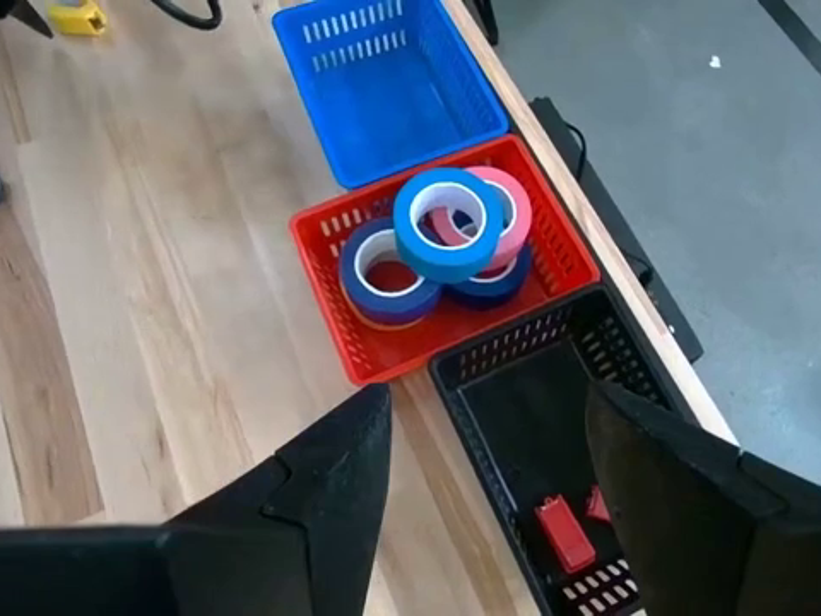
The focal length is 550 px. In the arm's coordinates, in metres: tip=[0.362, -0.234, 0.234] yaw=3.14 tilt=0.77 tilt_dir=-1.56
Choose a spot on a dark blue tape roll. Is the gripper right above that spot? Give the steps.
Dark blue tape roll: at (481, 293)
Going straight down, the gripper lands at: (466, 496)
Gap right in the picture: about 0.011 m
Gap up in the picture: about 0.119 m
Picture right, in the arm's axes = (cos(yaw), sin(yaw)) = (cos(3.14), sin(3.14)) = (-1.000, 0.002)
Picture up, in the arm's axes = (-sin(yaw), cos(yaw)) = (-0.002, -1.000)
Move = gap right * picture right + gap up * picture up = 0.011 * (-1.000, 0.002) + 0.119 * (-0.002, -1.000) = (-0.011, -0.119) m
New position = tip + move = (0.362, -0.234) + (-0.011, -0.119) = (0.351, -0.353) m
Distance to move = sqrt((-0.011)^2 + (-0.119)^2) = 0.120 m
Lined up (within 0.02 m)? 0.120 >= 0.02, so no
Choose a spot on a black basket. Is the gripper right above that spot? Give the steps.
Black basket: at (512, 377)
Going straight down, the gripper lands at: (466, 496)
Gap right in the picture: about 0.030 m
Gap up in the picture: about 0.071 m
Picture right, in the arm's axes = (cos(yaw), sin(yaw)) = (cos(3.14), sin(3.14)) = (-1.000, 0.002)
Picture up, in the arm's axes = (-sin(yaw), cos(yaw)) = (-0.002, -1.000)
Move = gap right * picture right + gap up * picture up = 0.030 * (-1.000, 0.002) + 0.071 * (-0.002, -1.000) = (-0.030, -0.071) m
New position = tip + move = (0.362, -0.234) + (-0.030, -0.071) = (0.332, -0.305) m
Distance to move = sqrt((-0.030)^2 + (-0.071)^2) = 0.077 m
Lined up (within 0.02 m)? 0.077 >= 0.02, so no
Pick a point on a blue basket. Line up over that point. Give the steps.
Blue basket: at (402, 103)
Going straight down, the gripper lands at: (466, 496)
Gap right in the picture: about -0.044 m
Gap up in the picture: about 0.284 m
Picture right, in the arm's axes = (cos(yaw), sin(yaw)) = (cos(3.14), sin(3.14)) = (-1.000, 0.002)
Picture up, in the arm's axes = (-sin(yaw), cos(yaw)) = (-0.002, -1.000)
Move = gap right * picture right + gap up * picture up = -0.044 * (-1.000, 0.002) + 0.284 * (-0.002, -1.000) = (0.043, -0.284) m
New position = tip + move = (0.362, -0.234) + (0.043, -0.284) = (0.405, -0.518) m
Distance to move = sqrt(0.043^2 + (-0.284)^2) = 0.287 m
Lined up already (within 0.02 m)? 0.287 >= 0.02, so no
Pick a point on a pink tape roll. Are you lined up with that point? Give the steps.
Pink tape roll: at (508, 187)
Going straight down, the gripper lands at: (466, 496)
Gap right in the picture: about 0.027 m
Gap up in the picture: about 0.176 m
Picture right, in the arm's axes = (cos(yaw), sin(yaw)) = (cos(3.14), sin(3.14)) = (-1.000, 0.002)
Picture up, in the arm's axes = (-sin(yaw), cos(yaw)) = (-0.002, -1.000)
Move = gap right * picture right + gap up * picture up = 0.027 * (-1.000, 0.002) + 0.176 * (-0.002, -1.000) = (-0.027, -0.176) m
New position = tip + move = (0.362, -0.234) + (-0.027, -0.176) = (0.335, -0.410) m
Distance to move = sqrt((-0.027)^2 + (-0.176)^2) = 0.178 m
Lined up (within 0.02 m)? 0.178 >= 0.02, so no
